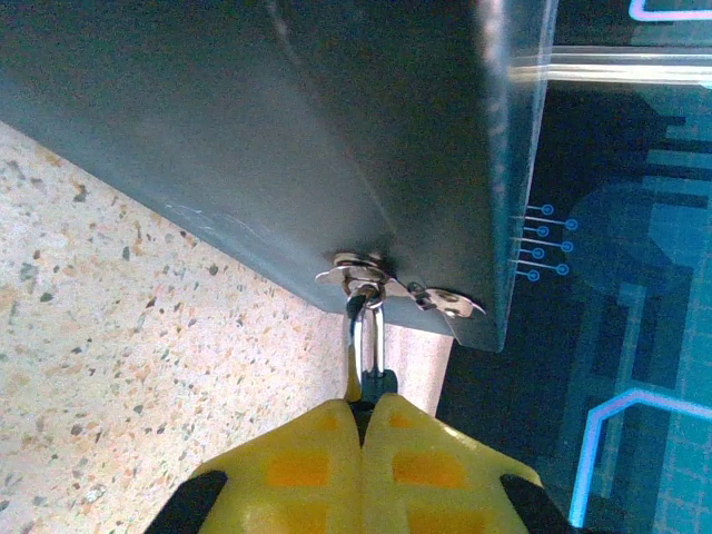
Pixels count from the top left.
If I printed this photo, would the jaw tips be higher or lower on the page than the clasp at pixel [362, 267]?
lower
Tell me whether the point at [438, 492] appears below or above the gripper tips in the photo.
below
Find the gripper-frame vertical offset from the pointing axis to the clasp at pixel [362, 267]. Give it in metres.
up 0.028
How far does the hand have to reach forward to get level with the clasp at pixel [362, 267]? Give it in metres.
0.020
